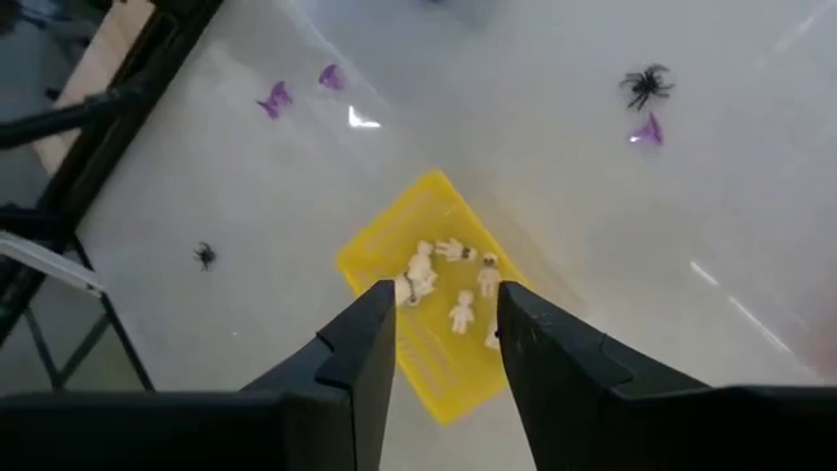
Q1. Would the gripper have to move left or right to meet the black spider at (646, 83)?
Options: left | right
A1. right

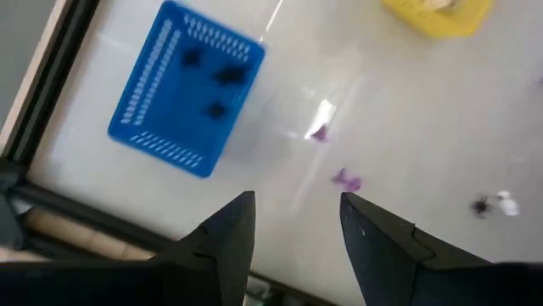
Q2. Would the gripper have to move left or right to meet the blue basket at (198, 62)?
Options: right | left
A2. left

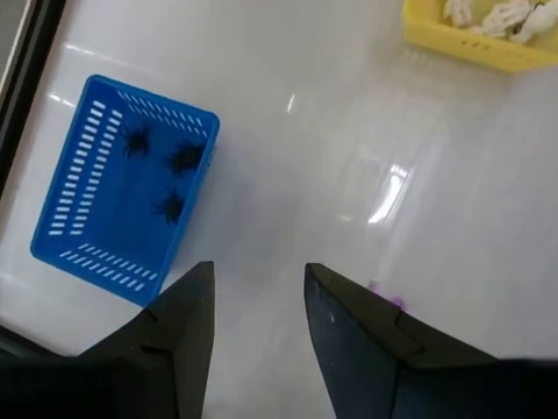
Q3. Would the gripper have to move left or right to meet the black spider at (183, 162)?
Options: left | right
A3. left

